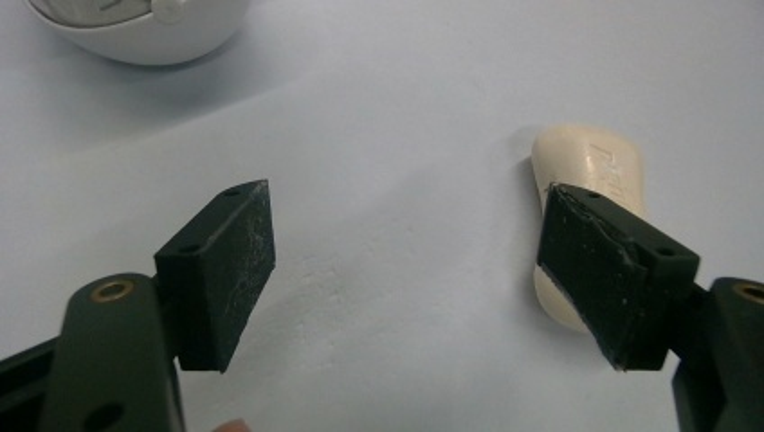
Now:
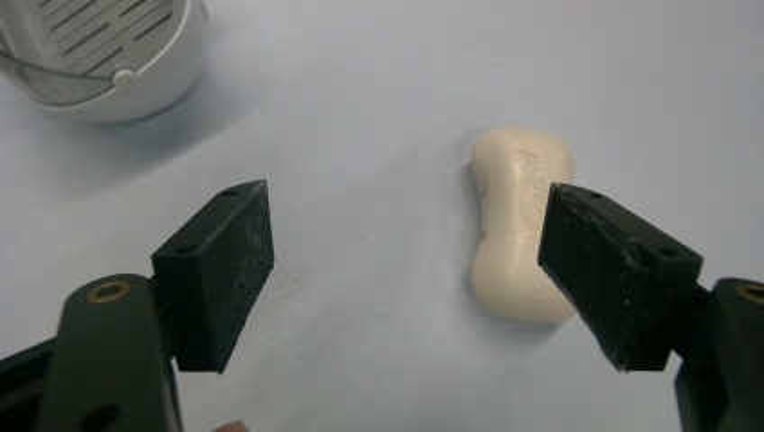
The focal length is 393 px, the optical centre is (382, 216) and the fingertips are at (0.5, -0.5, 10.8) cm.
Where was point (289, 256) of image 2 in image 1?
[325, 240]
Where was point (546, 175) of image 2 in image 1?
[622, 173]
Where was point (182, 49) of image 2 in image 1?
out of view
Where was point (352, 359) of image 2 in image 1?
[393, 365]
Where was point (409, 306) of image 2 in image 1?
[460, 309]
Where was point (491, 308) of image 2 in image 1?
[558, 316]
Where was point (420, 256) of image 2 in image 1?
[473, 253]
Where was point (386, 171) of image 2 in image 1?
[436, 159]
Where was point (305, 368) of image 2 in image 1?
[337, 372]
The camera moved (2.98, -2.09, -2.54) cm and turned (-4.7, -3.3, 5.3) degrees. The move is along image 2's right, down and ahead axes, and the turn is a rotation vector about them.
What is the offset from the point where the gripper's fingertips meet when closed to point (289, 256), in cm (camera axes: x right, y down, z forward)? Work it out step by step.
Match in image 1: (325, 240)
Lens distortion: small
Corrected for the turn = (325, 240) rotated by (4.7, 3.3, -5.3) degrees = (349, 212)
Disparity in x = 349 - 289 = 60 px
Pixels from centre = 349 - 382 = -33 px
Depth = (focal length * move right - pixels from centre * move ahead) / disparity = (393 * 2.98 - (-33) * (-2.54)) / 60 = (1171.14 - 83.82) / 60 = 1087.32 / 60 = 18.1 cm
Right of the camera = (x - centre x) * depth / focal length = (289 - 382) * 18.1 / 393 = -4.3 cm
Down from the camera = (y - centre y) * depth / focal length = (256 - 216) * 18.1 / 393 = 1.8 cm
Offset = (right, down, depth) - fingertips = (-4.3, 1.8, 18.1) - (0.5, -0.5, 10.8) = (-4.8, 2.3, 7.3) cm
Between the fingers? no
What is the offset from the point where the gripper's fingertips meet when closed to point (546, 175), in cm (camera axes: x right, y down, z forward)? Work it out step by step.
Match in image 1: (622, 173)
Lens distortion: small
Corrected for the turn = (622, 173) rotated by (4.7, 3.3, -5.3) degrees = (651, 113)
Disparity in x = 651 - 546 = 105 px
Pixels from centre = 651 - 382 = 269 px
Depth = (focal length * move right - pixels from centre * move ahead) / disparity = (393 * 2.98 - 269 * (-2.54)) / 105 = (1171.14 - (-683.26)) / 105 = 1854.4 / 105 = 17.7 cm
Right of the camera = (x - centre x) * depth / focal length = (546 - 382) * 17.7 / 393 = 7.4 cm
Down from the camera = (y - centre y) * depth / focal length = (175 - 216) * 17.7 / 393 = -1.8 cm
Offset = (right, down, depth) - fingertips = (7.4, -1.8, 17.7) - (0.5, -0.5, 10.8) = (6.9, -1.3, 6.9) cm
Between the fingers? no
